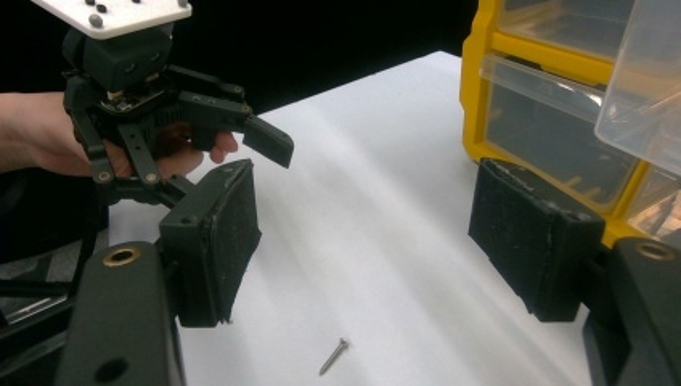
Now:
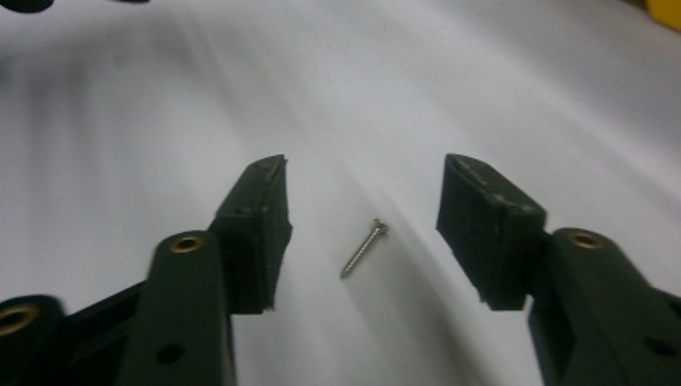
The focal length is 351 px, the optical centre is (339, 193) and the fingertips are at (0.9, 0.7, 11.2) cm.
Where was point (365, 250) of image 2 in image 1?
[333, 358]
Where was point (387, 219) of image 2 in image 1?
[350, 337]
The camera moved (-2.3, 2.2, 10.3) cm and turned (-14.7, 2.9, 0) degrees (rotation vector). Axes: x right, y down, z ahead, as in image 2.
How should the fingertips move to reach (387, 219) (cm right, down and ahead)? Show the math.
In image 1: (350, 337)
Lens distortion: small
Corrected for the turn = (350, 337) rotated by (14.7, -2.9, 0) degrees = (332, 240)
Parallax in x = 332 − 387 = -55 px
Pixels from centre = 332 − 339 = -7 px
Depth = (focal length × move right − pixels from centre × move ahead) ÷ parallax = (351 × (-2.3) − (-7) × 10.3) ÷ (-55) = (-807.3 − (-72.1)) ÷ (-55) = -735.2 ÷ (-55) = 13.4 cm
Right of the camera = (x − centre x) × depth ÷ focal length = (387 − 339) × 13.4 ÷ 351 = 1.8 cm
Down from the camera = (y − centre y) × depth ÷ focal length = (219 − 193) × 13.4 ÷ 351 = 1.0 cm
From the fingertips = (right, down, depth) − fingertips = (1.8, 1.0, 13.4) − (0.9, 0.7, 11.2) = (0.9, 0.3, 2.2) cm
Would the fingertips close on that exact spot? no
